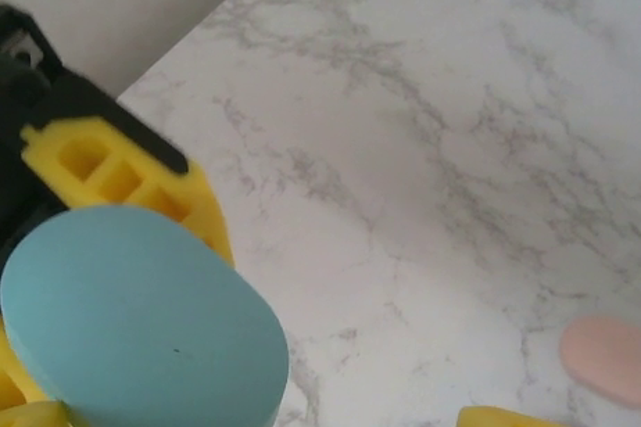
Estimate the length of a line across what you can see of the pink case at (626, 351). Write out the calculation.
True size ≈ 4.8 cm
Opposite edges: (604, 397), (639, 326)
Size in the image = sqrt((639 - 604)^2 + (397 - 326)^2) = 79 px
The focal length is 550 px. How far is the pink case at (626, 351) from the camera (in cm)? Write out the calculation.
Depth = focal length * true size / size in the image = 550 * 4.8 / 79 = 33.4 cm
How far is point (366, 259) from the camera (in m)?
0.431
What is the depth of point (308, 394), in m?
0.392
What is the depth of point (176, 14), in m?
0.774
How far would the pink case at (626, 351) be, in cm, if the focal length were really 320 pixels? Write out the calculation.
Depth = focal length * true size / size in the image = 320 * 4.8 / 79 = 19.4 cm
